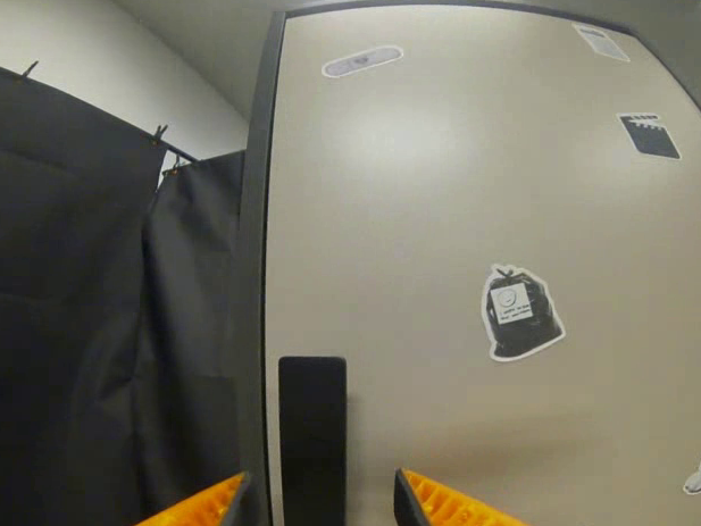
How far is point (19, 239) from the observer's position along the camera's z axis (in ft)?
2.672

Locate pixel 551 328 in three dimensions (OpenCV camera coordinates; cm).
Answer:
(10.5, 3.5, 16.4)

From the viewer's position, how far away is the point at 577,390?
0.150 m

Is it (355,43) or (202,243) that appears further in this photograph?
(202,243)

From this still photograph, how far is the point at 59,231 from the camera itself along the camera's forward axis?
96.7 centimetres

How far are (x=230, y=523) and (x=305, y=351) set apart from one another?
0.374 feet

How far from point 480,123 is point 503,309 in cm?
13.5

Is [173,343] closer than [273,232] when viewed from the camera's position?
No

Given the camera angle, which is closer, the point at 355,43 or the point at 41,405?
the point at 355,43

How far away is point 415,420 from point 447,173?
15.8cm

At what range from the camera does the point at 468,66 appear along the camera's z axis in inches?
8.94

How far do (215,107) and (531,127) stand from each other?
2.480m

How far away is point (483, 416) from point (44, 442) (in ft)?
3.606

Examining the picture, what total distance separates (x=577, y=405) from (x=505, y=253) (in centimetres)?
9.9

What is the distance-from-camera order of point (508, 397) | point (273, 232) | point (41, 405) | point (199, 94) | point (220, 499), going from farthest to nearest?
point (199, 94) > point (41, 405) > point (273, 232) > point (508, 397) > point (220, 499)

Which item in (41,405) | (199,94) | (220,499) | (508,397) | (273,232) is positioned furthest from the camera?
(199,94)

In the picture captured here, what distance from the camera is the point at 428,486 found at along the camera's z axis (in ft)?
0.391

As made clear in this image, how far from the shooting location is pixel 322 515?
5.44 inches

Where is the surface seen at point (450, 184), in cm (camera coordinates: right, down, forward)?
(5.8, -5.3, 20.2)

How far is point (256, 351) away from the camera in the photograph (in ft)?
0.650

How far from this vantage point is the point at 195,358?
863 millimetres

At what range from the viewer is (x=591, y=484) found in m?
0.129

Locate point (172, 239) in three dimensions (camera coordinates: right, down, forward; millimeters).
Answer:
(-545, -98, 1022)
